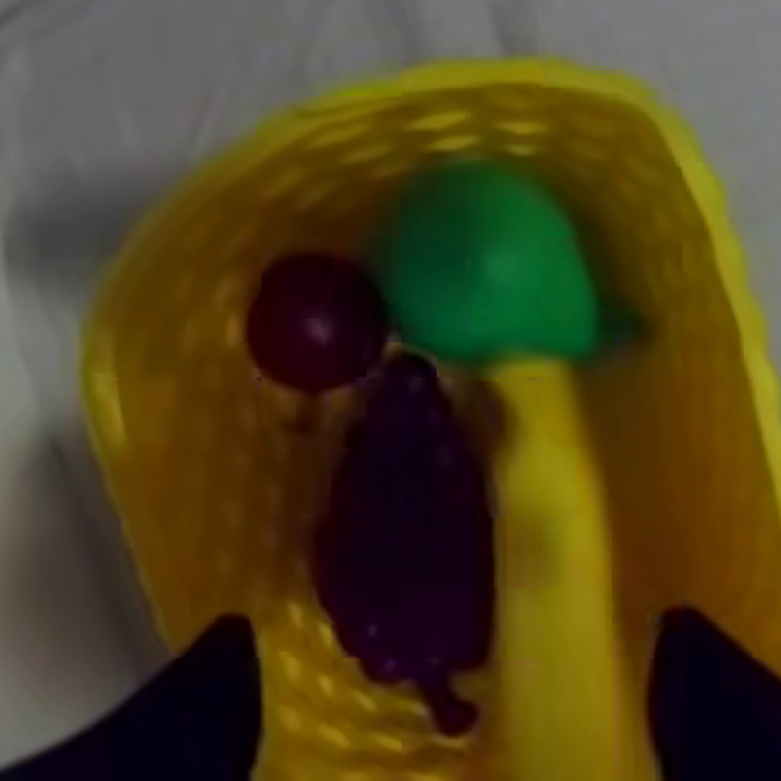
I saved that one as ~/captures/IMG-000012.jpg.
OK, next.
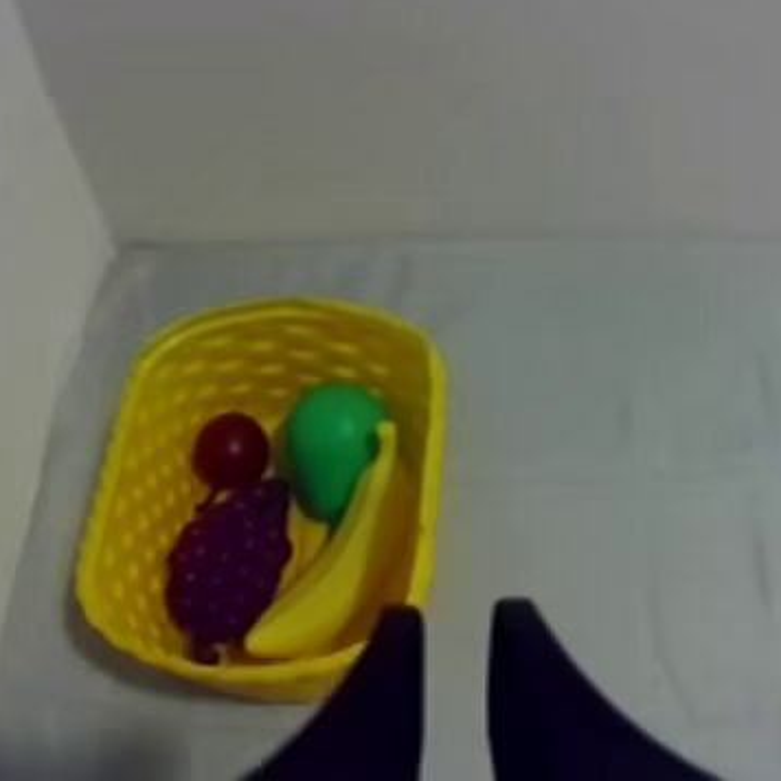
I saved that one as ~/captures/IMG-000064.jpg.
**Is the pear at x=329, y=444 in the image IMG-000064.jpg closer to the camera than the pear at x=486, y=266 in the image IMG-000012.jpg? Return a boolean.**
False

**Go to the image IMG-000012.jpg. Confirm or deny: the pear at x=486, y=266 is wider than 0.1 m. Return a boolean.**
False

